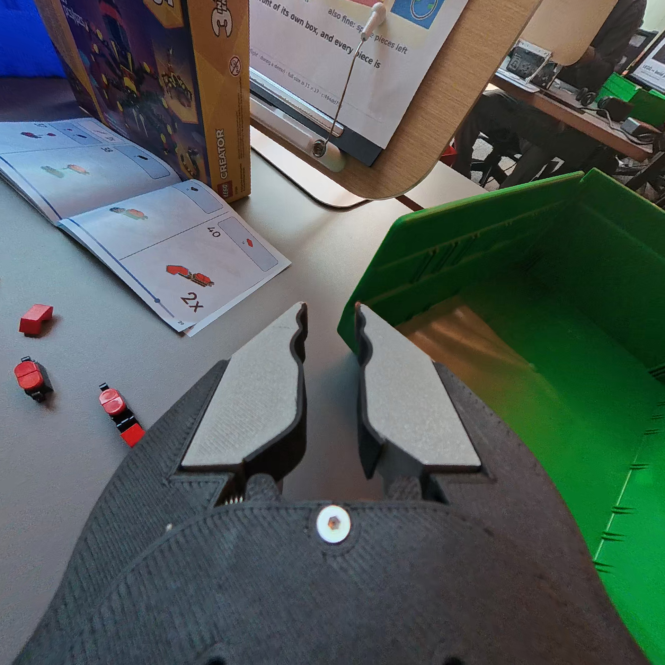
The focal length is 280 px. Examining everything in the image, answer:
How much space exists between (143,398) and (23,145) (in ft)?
0.774

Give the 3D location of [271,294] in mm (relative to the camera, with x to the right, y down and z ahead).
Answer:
(-47, -29, 215)

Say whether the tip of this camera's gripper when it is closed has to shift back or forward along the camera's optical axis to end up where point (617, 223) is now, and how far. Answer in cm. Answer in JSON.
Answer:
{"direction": "forward", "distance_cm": 10.6}

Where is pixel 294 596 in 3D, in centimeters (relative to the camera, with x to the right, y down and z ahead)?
(-0.6, 3.9, 4.2)

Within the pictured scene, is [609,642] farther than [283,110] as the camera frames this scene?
No

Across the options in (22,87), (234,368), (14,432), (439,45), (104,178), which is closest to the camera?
(234,368)

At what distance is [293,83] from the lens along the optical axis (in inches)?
8.81

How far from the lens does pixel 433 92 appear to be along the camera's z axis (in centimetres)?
19.3

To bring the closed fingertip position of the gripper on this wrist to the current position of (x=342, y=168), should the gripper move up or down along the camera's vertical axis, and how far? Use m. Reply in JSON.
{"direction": "up", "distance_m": 0.120}

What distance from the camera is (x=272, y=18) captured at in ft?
0.712

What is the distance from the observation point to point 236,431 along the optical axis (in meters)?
0.071

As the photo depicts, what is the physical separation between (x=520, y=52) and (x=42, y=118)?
162.0cm

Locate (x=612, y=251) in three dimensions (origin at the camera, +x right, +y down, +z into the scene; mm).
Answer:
(268, -77, 268)

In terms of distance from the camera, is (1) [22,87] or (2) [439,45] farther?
(1) [22,87]

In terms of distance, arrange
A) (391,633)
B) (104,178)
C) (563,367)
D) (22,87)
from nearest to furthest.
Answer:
(391,633) < (104,178) < (563,367) < (22,87)

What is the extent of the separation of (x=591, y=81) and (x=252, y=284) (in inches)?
80.47

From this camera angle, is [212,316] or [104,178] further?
[104,178]

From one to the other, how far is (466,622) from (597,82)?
215.5 centimetres

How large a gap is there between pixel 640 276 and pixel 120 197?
1.514ft

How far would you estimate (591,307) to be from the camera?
0.295 metres

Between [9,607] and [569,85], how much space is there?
2198 millimetres

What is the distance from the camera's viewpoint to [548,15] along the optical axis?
1000 millimetres

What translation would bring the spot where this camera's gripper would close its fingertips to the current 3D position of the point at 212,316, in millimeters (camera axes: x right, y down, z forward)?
(-82, 3, 38)

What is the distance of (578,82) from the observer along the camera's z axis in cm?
133.6

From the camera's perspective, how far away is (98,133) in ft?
0.852

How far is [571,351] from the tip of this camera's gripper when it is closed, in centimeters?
25.6

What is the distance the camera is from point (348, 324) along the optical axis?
0.543 ft
